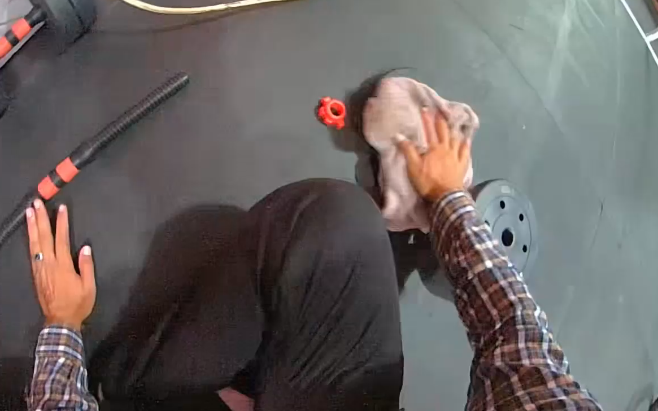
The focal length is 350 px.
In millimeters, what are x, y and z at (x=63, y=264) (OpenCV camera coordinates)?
(-358, 84, 368)

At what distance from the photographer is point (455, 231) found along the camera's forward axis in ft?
1.510

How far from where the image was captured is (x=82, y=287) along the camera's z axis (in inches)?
14.93

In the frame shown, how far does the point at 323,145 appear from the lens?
22.28 inches

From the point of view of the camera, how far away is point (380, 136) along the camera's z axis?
522 millimetres

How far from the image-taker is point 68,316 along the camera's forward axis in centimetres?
35.3

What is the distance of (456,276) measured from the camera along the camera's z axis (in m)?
0.442

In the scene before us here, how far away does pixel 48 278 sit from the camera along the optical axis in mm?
352

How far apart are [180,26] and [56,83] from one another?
0.238 metres

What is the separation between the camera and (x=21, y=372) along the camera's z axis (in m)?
0.357

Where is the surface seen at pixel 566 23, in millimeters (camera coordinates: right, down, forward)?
(976, -694, 993)

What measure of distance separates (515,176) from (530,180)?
5.5cm

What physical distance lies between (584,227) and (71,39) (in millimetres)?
1237

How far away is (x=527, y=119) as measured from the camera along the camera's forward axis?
2.513 feet

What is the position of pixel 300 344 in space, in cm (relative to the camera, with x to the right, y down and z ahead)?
(-2.4, 13.5, 31.8)
